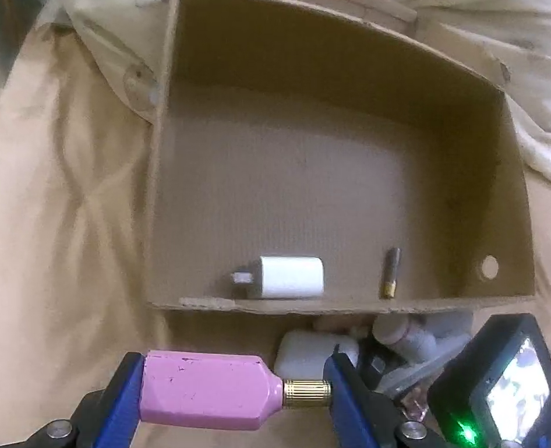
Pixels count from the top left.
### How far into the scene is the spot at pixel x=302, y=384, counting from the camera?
around 105 millimetres

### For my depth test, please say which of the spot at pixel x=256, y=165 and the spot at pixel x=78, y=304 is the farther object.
the spot at pixel x=256, y=165

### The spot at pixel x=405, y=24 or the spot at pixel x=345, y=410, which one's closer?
the spot at pixel x=345, y=410

